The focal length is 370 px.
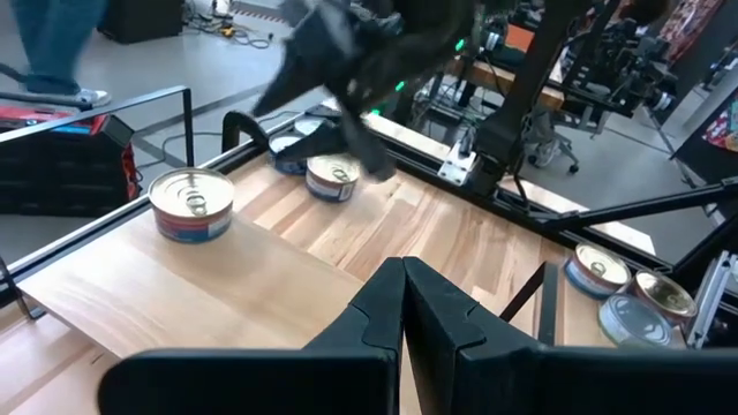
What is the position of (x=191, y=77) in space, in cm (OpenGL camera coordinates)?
(-129.9, 96.4, -268.9)

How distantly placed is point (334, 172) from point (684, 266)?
581 millimetres

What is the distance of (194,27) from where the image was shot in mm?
3412

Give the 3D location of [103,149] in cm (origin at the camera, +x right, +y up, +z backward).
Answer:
(-96.5, 22.2, -133.3)

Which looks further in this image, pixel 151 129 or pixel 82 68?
pixel 82 68

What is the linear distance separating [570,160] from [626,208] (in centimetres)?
285.6

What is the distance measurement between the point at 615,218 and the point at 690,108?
15.036ft

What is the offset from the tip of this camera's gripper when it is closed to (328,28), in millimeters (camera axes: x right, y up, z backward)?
(-40, 145, -146)

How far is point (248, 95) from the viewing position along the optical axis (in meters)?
2.693

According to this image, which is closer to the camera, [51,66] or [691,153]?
[51,66]

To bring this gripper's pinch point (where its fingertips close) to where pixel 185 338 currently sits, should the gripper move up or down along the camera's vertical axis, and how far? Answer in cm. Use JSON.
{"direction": "down", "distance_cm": 9.2}

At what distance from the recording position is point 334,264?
1.636 ft

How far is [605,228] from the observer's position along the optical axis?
28.92 inches

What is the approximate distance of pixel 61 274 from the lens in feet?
1.114

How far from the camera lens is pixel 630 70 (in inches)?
61.05

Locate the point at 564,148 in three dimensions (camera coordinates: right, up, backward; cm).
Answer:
(159.7, 51.9, -307.4)

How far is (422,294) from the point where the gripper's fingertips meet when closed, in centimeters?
3.0

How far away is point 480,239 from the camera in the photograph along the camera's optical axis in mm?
621

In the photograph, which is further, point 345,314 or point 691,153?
point 691,153

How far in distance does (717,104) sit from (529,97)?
4.321 metres

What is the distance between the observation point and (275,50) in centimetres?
349.1

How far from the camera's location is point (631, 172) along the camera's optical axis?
3.231 m

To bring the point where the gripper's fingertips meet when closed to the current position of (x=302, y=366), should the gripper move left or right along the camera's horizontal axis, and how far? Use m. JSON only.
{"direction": "left", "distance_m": 0.016}

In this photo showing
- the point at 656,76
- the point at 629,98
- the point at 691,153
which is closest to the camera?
the point at 656,76

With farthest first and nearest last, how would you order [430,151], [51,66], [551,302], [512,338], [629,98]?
[51,66], [629,98], [430,151], [551,302], [512,338]

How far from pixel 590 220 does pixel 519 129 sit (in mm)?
203

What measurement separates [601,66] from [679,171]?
2.490 m
